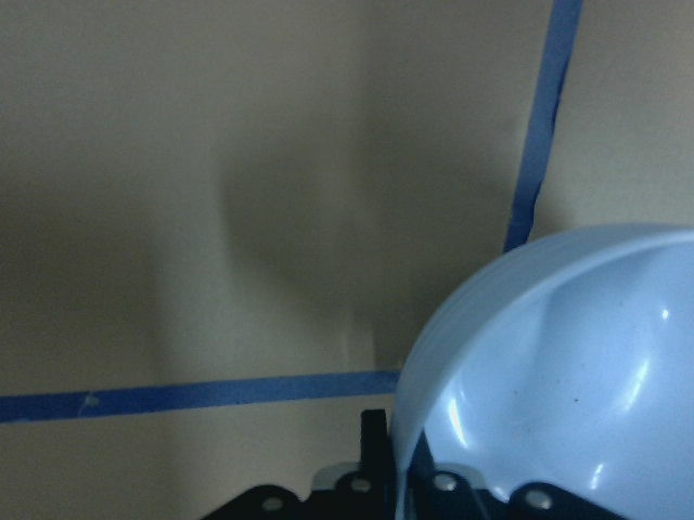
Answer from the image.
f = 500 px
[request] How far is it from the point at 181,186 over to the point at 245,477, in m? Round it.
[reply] 0.11 meters
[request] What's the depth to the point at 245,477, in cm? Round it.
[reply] 19 centimeters
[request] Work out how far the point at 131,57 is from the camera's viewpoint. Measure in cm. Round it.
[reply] 13 centimeters
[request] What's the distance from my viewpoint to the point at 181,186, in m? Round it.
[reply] 0.15 meters
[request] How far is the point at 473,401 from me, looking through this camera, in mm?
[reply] 172 millimeters
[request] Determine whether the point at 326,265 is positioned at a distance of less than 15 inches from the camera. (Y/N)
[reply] Y
